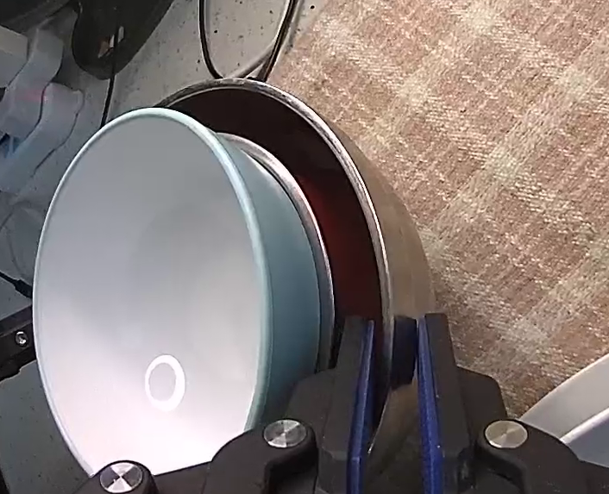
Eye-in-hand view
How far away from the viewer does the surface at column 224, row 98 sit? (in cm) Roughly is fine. 15 cm.
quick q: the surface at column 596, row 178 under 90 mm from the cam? nope
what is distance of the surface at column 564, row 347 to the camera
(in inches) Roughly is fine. About 6 in.
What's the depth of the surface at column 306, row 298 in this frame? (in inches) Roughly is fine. About 4 in.
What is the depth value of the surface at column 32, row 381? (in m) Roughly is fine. It's roughly 0.41 m from the lens.
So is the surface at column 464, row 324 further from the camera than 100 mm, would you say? yep
